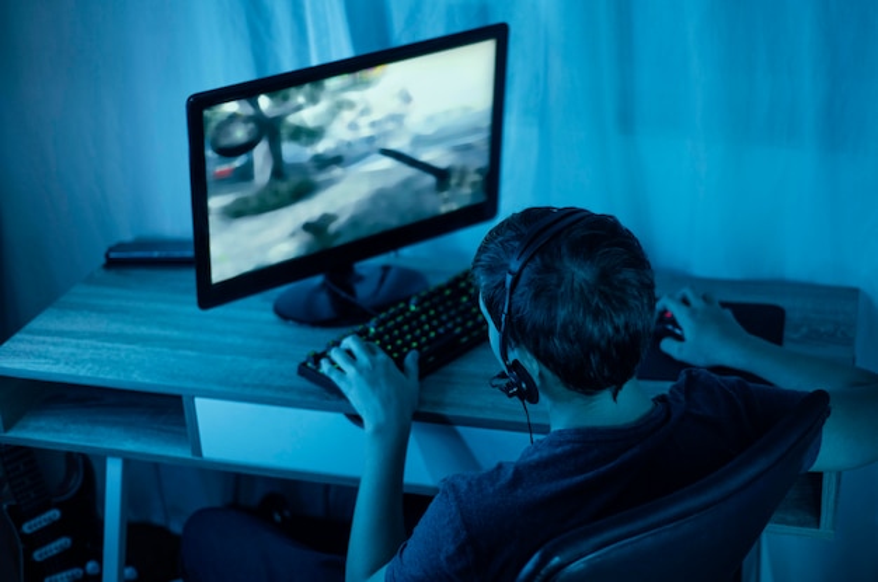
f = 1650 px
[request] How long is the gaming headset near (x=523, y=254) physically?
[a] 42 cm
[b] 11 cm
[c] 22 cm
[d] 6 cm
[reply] c
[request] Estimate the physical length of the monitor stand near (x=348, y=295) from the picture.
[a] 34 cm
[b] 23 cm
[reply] b
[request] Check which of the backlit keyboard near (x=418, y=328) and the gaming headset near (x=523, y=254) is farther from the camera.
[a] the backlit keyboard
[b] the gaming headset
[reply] a
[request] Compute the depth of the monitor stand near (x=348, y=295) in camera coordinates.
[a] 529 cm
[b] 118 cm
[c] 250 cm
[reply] c
